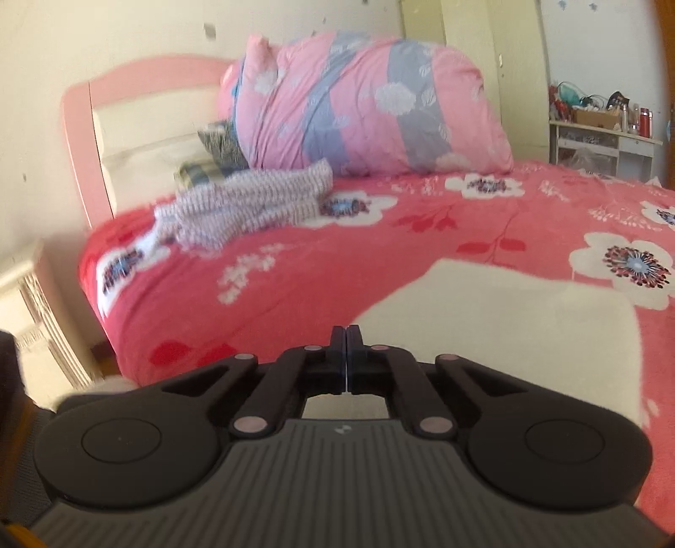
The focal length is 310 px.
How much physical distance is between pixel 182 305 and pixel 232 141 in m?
0.71

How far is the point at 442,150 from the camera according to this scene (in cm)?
85.9

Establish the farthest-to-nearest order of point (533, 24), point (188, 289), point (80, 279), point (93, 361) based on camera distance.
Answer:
point (533, 24) → point (93, 361) → point (80, 279) → point (188, 289)

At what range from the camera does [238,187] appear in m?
0.63

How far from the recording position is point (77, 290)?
2.690ft

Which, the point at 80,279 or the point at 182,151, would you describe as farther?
the point at 182,151

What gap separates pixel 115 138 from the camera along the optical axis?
0.82 metres

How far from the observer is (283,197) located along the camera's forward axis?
679 millimetres

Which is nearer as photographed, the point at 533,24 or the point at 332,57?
the point at 332,57

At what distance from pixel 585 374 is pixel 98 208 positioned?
1219 millimetres

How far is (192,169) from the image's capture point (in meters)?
0.99

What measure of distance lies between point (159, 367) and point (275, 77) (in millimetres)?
912

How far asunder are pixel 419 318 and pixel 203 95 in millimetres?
1201

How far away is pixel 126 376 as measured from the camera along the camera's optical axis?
0.30m

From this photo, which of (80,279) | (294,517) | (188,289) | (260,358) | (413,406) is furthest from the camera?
(80,279)

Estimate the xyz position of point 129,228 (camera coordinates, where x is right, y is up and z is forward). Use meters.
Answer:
(-0.581, 0.091, 0.726)

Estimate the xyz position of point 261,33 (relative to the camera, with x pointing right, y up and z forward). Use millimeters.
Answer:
(-381, 1084, 1187)

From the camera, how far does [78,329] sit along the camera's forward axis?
31.91 inches

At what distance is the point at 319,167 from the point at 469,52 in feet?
5.83

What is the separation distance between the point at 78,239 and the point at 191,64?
790 mm

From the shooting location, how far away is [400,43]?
879mm

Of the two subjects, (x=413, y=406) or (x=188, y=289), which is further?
(x=188, y=289)

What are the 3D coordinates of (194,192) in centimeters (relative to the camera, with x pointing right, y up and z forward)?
(-30.0, 14.1, 59.0)
